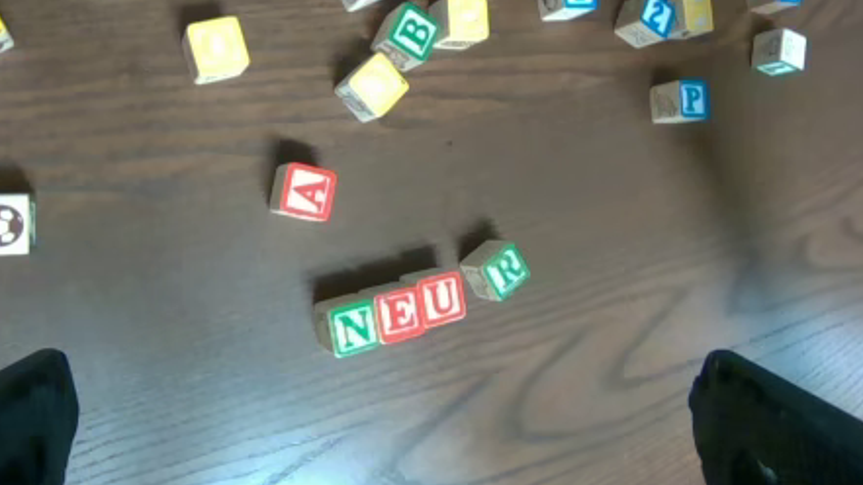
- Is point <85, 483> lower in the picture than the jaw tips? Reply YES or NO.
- YES
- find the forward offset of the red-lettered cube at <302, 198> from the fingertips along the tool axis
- 25.5 centimeters
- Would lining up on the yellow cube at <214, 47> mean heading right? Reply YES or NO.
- NO
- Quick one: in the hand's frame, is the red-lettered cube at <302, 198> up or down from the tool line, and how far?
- down by 11.1 centimeters
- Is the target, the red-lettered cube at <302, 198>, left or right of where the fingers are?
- left
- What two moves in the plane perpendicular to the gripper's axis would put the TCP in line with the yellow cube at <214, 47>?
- left by 9.3 centimeters and down by 2.8 centimeters
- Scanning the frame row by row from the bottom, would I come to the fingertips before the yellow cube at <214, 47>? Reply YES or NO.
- YES
